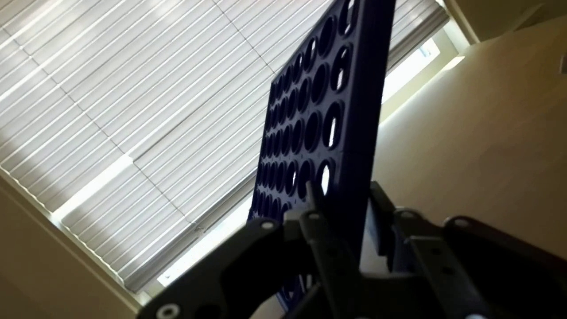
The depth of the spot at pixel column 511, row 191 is 27.9 cm.
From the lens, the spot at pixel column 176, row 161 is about 66.5 cm away.
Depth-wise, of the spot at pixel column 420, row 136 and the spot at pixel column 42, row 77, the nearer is the spot at pixel column 420, row 136.
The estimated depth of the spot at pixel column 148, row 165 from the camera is 65.6 cm.
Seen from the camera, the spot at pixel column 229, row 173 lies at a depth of 68.8 cm.
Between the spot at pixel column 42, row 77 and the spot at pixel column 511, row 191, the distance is 74.0 cm.
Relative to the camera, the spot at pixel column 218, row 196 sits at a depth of 69.0 cm.
